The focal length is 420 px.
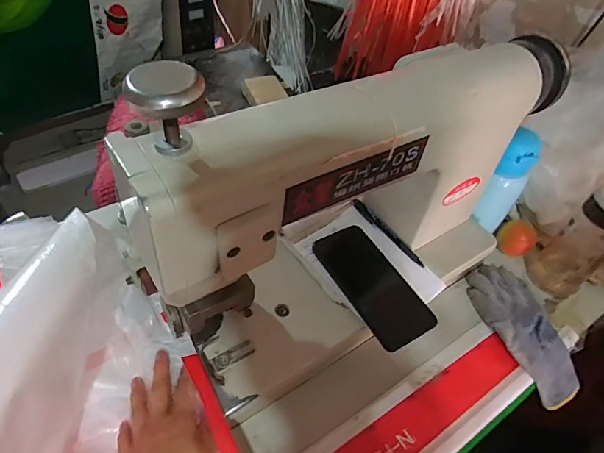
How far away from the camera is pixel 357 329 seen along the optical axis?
0.50 m

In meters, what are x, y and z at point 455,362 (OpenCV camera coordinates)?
(0.187, 0.166, 0.527)

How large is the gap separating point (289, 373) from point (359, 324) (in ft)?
0.33

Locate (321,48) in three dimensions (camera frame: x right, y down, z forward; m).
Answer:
(0.061, -0.582, 1.386)

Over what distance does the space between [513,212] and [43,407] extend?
67.9cm

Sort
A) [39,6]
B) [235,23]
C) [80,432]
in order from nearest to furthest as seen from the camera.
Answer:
[80,432] → [39,6] → [235,23]

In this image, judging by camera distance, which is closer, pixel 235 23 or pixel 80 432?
pixel 80 432

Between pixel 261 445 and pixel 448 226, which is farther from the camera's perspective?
pixel 448 226

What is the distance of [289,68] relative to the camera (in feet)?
4.94

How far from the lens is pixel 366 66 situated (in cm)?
104.6

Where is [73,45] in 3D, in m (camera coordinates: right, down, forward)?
(-0.779, -0.617, 1.402)

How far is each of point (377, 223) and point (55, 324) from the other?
0.42 m

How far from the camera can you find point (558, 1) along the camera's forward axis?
0.86 metres

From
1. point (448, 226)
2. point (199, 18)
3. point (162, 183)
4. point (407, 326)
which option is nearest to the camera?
point (162, 183)

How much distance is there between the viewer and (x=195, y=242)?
1.041 ft

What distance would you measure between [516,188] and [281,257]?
353 millimetres

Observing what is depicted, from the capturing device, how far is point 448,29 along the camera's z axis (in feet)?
3.11

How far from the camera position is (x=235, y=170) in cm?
30.1

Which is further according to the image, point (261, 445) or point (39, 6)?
point (39, 6)

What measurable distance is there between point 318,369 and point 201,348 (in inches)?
5.20

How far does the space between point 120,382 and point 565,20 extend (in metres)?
1.02

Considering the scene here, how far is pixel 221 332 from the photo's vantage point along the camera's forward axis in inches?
18.59

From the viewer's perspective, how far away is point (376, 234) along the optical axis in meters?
0.58
